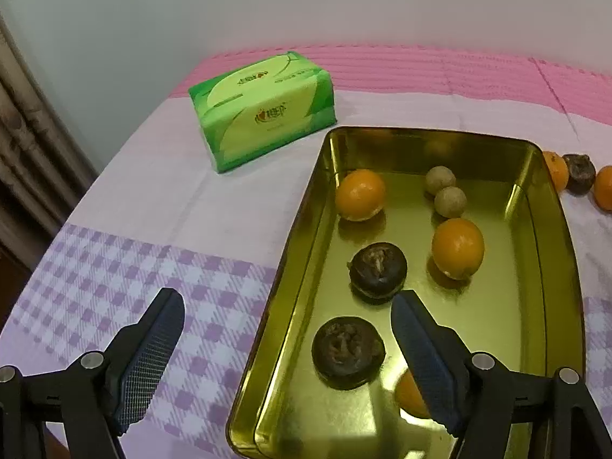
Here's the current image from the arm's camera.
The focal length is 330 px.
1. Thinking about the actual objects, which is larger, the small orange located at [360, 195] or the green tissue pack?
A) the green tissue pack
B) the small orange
A)
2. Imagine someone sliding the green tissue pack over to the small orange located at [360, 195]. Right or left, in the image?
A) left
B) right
B)
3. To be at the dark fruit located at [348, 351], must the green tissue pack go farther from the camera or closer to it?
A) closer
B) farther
A)
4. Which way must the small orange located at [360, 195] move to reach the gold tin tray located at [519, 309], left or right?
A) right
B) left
A)
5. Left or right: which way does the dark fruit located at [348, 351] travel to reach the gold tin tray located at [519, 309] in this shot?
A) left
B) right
B)
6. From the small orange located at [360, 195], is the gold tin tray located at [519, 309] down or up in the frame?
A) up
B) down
B)
